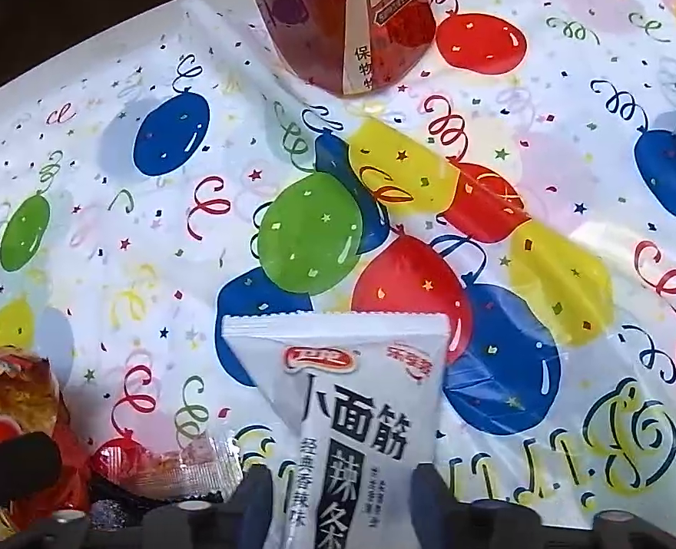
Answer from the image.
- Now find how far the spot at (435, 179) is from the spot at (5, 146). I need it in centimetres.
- 27.6 cm.
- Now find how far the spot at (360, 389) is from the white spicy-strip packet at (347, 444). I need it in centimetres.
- 1.7 cm.
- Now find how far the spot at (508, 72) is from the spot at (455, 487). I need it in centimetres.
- 17.6 cm.
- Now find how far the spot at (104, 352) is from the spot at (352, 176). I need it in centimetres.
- 12.5 cm.
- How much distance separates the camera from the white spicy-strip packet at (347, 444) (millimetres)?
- 135 mm.
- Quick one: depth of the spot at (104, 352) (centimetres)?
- 22.8 cm.
